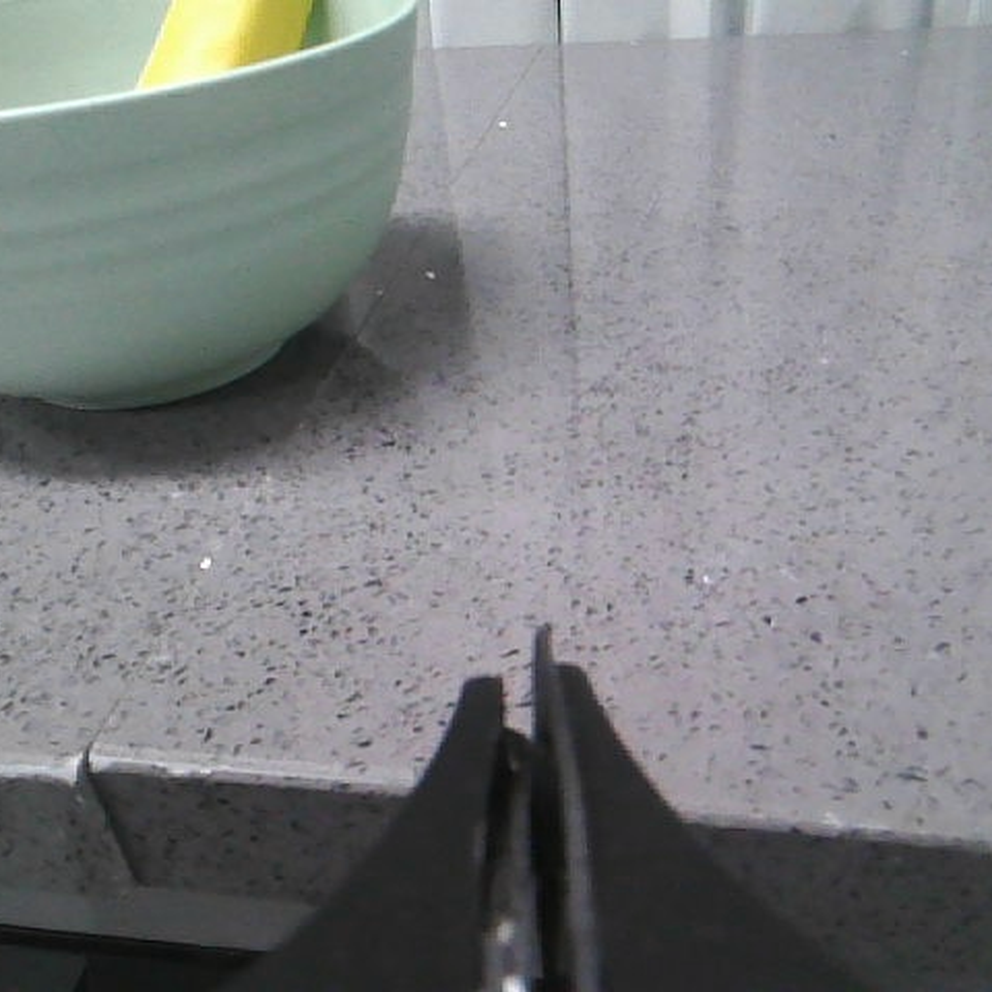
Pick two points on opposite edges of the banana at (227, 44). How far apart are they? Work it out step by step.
Actual size ≈ 4.6 cm
Edges: (156, 44), (300, 44)
Apparent size = 300 − 156 = 144 px
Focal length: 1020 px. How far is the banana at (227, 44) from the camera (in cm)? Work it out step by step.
Depth = focal length × actual size / apparent size = 1020 × 4.6 / 144 = 32.6 cm
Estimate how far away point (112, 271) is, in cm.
24.1
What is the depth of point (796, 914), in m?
0.18
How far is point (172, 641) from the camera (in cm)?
21.8
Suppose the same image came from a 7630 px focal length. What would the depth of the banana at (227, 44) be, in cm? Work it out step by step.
Depth = focal length × actual size / apparent size = 7630 × 4.6 / 144 = 243.7 cm
